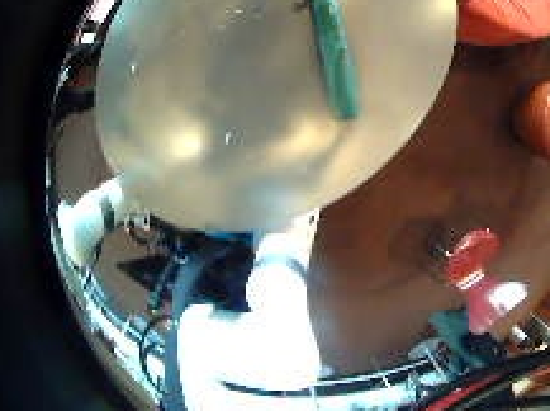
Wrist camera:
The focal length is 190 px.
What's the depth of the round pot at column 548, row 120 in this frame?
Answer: roughly 20.7cm
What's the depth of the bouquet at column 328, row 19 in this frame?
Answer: roughly 20.7cm
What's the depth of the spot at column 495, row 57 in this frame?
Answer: roughly 43.2cm
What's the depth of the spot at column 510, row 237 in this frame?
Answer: roughly 98.1cm
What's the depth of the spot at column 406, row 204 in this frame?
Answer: roughly 105.7cm
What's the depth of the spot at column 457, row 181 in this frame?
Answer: roughly 90.9cm
